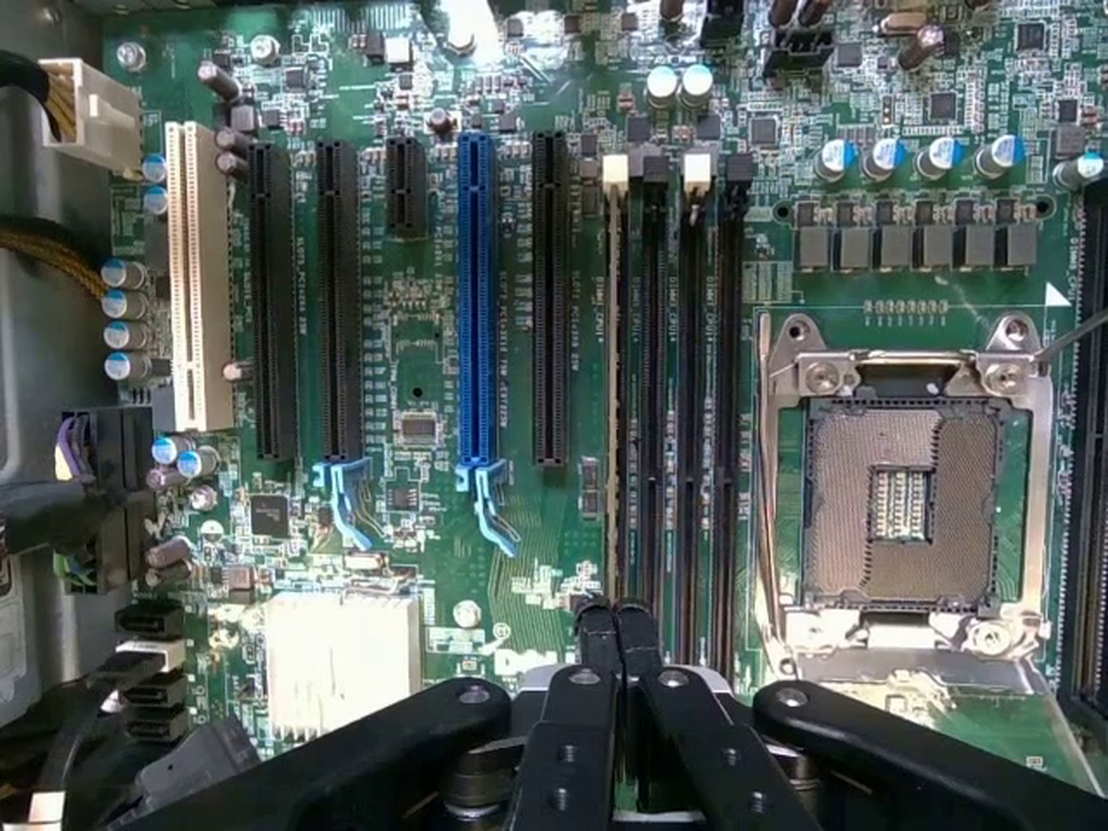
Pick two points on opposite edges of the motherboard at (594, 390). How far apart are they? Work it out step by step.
Real size ≈ 27.6 cm
Opposite edges: (119, 388), (1080, 394)
Size in the image = √((1080 - 119)² + (394 - 388)²) = 961 px
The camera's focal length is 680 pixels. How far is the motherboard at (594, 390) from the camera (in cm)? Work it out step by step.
Distance from the camera = focal length · real size / size in the image = 680 · 27.6 / 961 = 19.5 cm
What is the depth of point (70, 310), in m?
0.198
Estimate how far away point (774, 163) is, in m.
0.184
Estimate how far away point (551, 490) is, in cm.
19.8
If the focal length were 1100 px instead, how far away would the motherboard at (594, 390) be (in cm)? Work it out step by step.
Distance from the camera = focal length · real size / size in the image = 1100 · 27.6 / 961 = 31.6 cm
